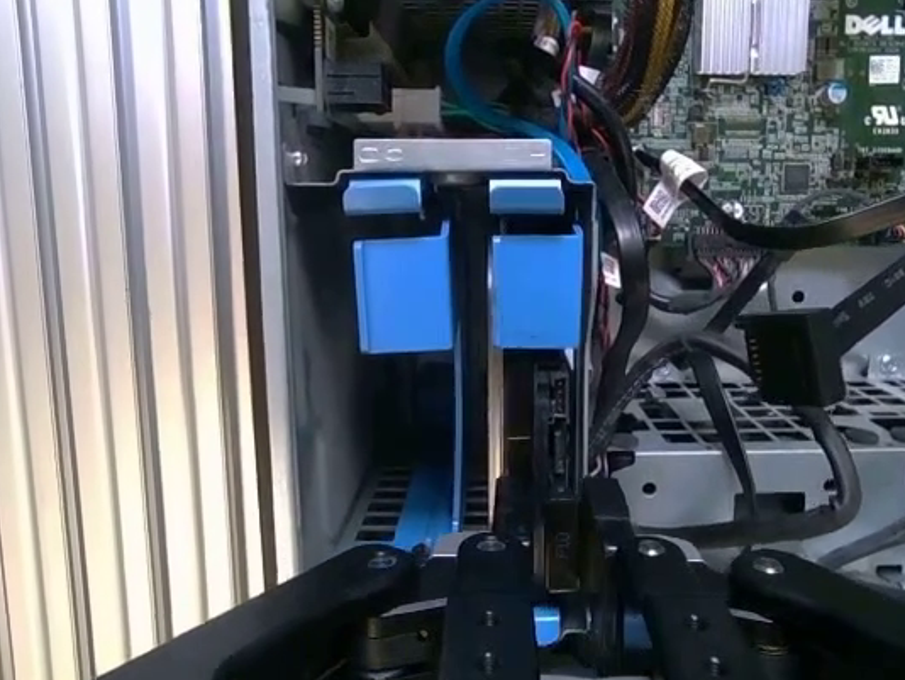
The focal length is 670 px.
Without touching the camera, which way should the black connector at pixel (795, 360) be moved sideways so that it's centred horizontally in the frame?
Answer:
left
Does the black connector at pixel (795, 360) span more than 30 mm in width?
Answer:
no
